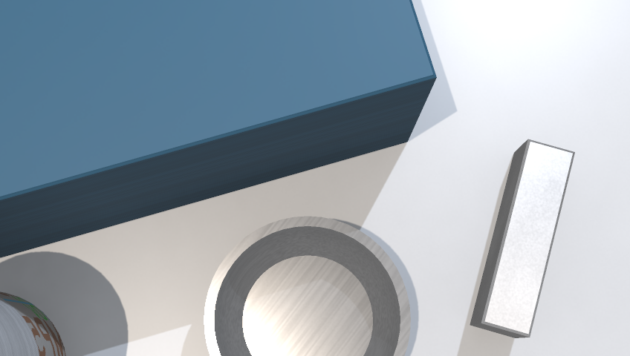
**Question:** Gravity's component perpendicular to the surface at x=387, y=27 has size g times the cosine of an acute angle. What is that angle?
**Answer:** Approx. 0 deg.

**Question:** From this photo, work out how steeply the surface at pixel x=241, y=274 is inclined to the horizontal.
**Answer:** Approx. 68 deg.

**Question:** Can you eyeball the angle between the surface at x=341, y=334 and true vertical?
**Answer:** Approx. 90 deg.

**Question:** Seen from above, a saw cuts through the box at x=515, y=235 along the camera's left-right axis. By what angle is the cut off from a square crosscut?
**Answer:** Approx. 15 deg.

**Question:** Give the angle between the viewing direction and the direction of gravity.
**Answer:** Approx. 10 deg.

